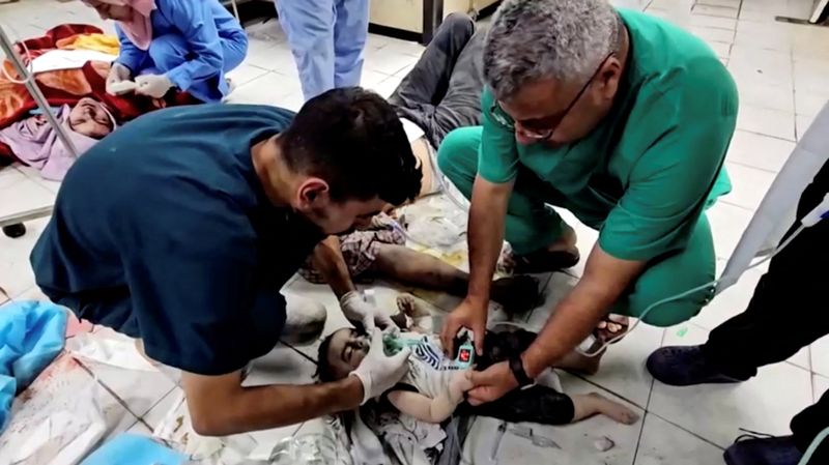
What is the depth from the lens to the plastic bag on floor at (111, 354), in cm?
127.5
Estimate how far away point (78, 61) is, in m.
2.004
